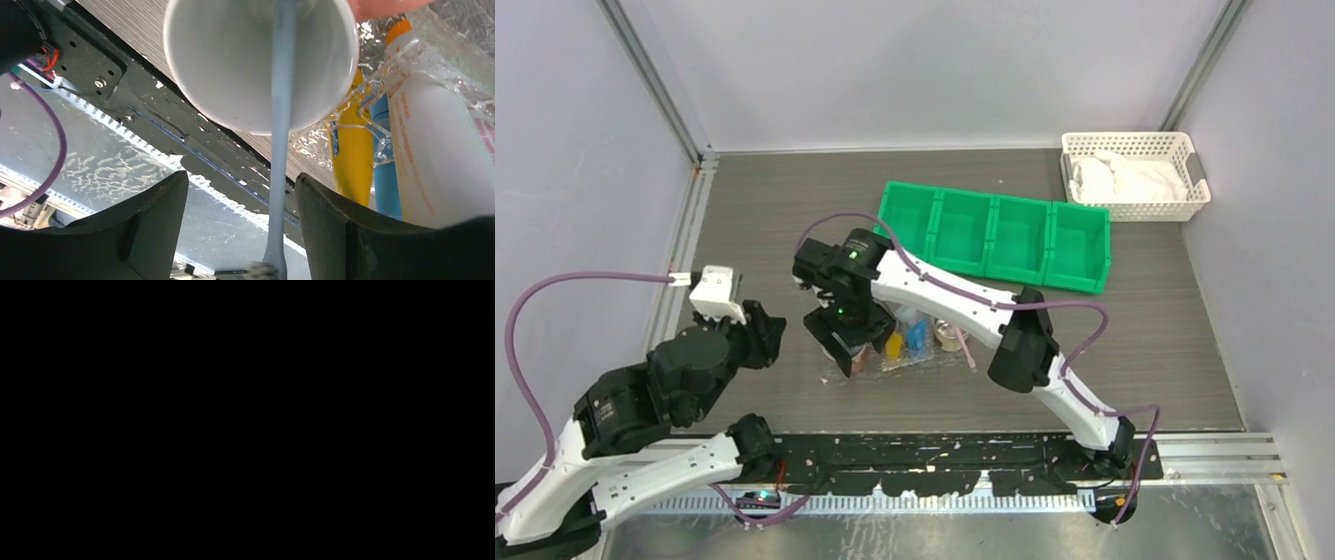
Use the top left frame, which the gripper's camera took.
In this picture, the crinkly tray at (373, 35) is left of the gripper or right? Right for the crinkly tray at (373, 35).
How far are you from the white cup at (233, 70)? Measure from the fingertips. About 5.9 centimeters.
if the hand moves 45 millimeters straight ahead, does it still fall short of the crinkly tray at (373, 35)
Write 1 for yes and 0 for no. 1
